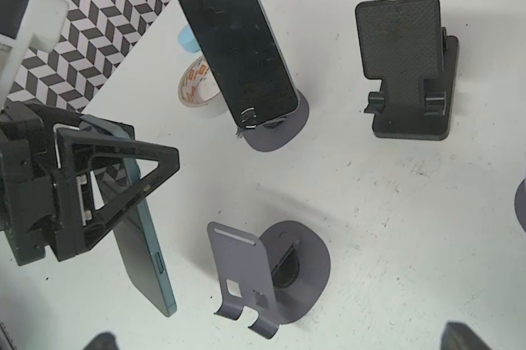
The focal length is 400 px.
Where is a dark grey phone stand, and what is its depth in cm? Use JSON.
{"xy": [254, 259], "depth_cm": 29.6}
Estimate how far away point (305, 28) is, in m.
0.529
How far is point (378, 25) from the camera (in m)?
0.338
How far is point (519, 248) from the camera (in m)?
0.298
